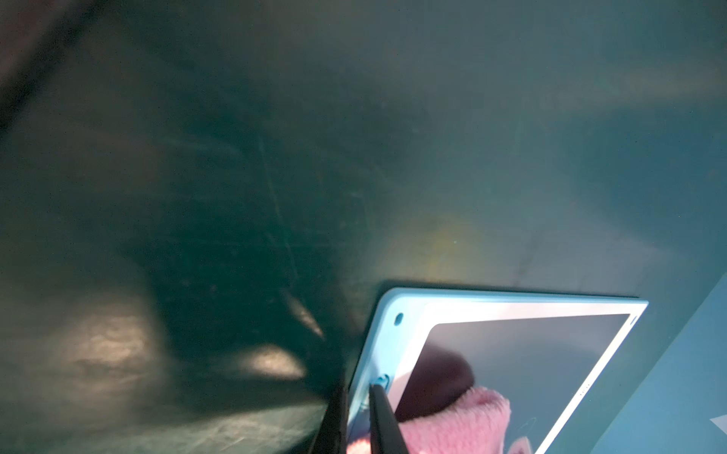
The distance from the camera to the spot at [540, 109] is 83mm.
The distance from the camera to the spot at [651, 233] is 167mm.
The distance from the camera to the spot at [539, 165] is 93mm.
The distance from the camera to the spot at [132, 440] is 68mm.
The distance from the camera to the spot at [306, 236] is 66mm.
